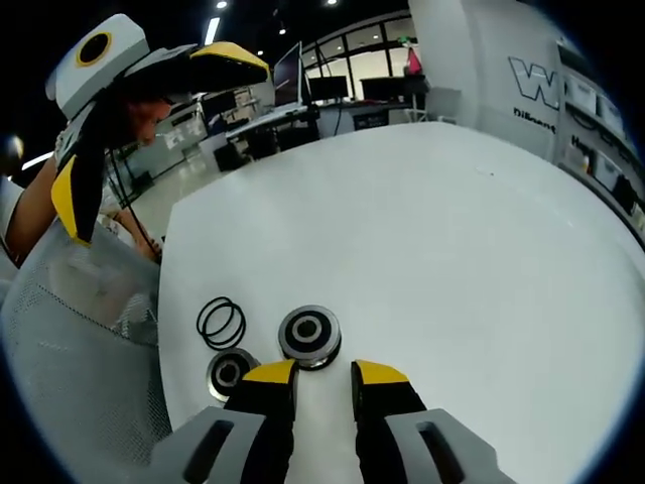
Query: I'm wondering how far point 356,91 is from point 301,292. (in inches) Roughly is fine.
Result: About 151 in
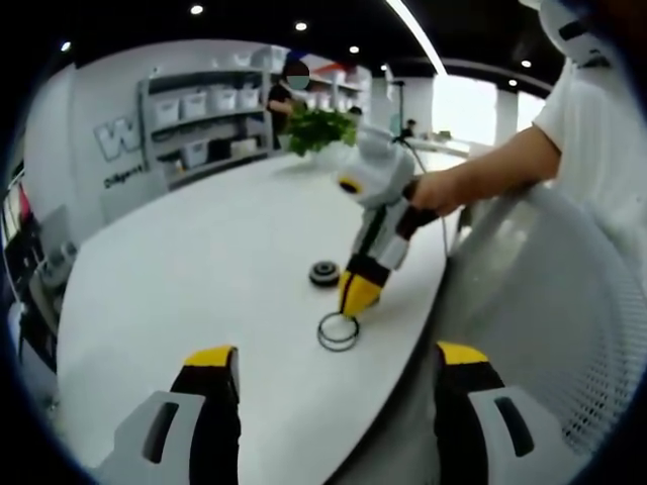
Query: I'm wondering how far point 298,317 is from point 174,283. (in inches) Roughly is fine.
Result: About 9 in
